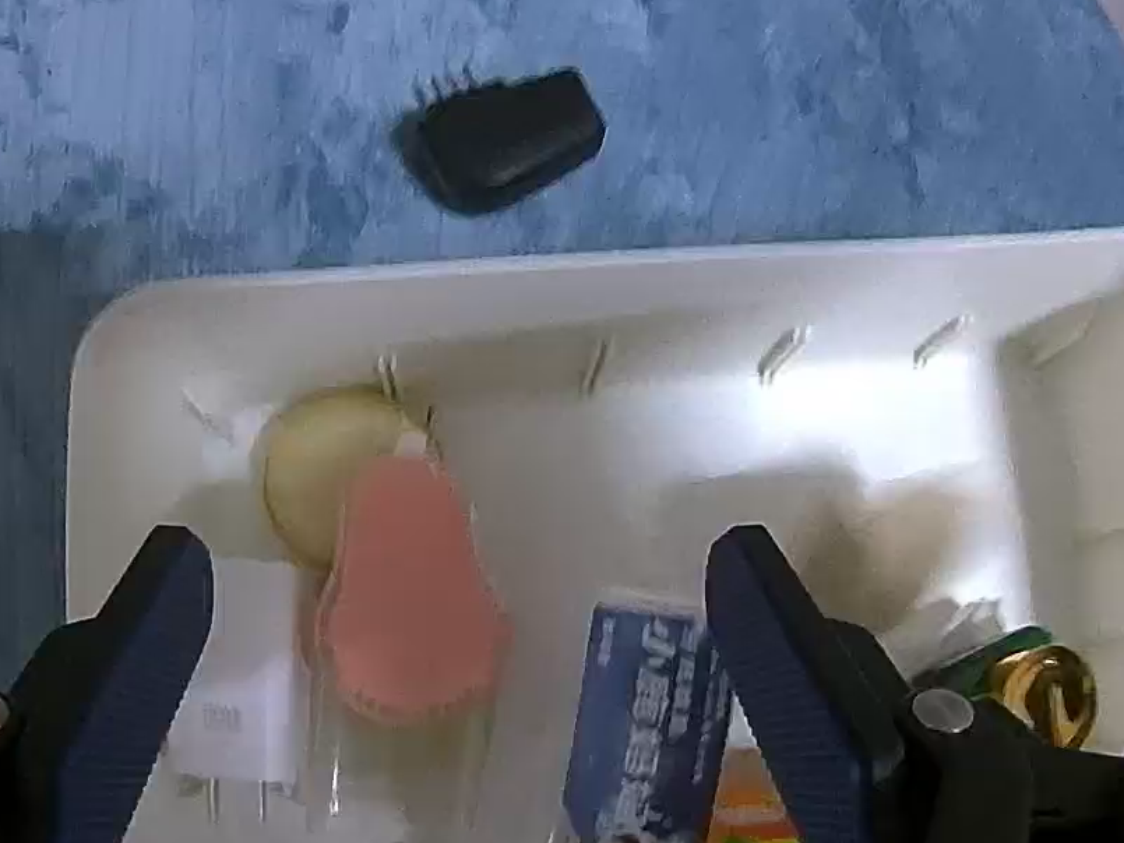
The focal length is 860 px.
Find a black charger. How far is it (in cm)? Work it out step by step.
Position in the image: (499, 138)
Edge pixels: (474, 84), (531, 196)
Apparent size = sqrt((531 - 474)^2 + (196 - 84)^2) = 126 px
Real size: about 4.1 cm
Depth = focal length * real size / apparent size = 860 * 4.1 / 126 = 28.0 cm
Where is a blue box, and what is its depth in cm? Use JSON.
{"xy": [638, 759], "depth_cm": 18.1}
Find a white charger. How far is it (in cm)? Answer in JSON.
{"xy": [240, 725], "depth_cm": 17.9}
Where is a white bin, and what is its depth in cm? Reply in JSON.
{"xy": [115, 445], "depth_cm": 18.5}
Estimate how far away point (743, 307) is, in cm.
20.9
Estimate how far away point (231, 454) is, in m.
0.25
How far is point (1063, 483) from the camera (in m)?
0.24
